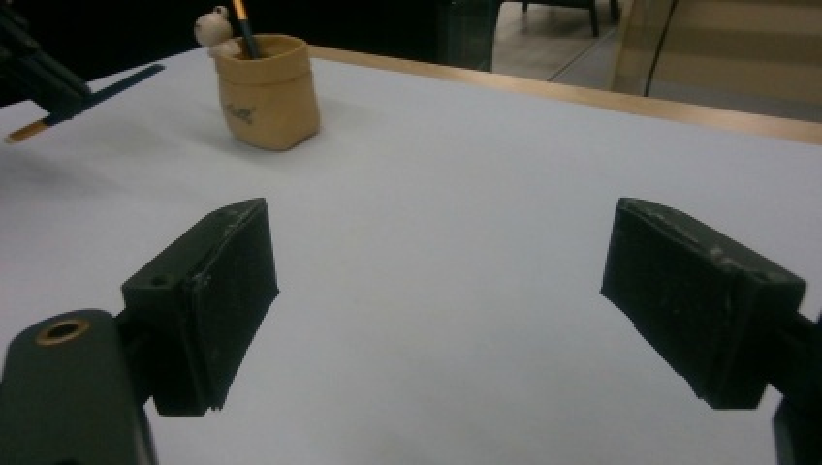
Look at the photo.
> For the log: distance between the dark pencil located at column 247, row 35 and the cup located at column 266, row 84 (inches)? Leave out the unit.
2.6
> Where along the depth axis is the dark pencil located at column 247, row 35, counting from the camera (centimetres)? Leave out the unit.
35.2
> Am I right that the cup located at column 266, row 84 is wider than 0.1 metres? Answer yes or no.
No
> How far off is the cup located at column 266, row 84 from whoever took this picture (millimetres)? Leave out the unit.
323
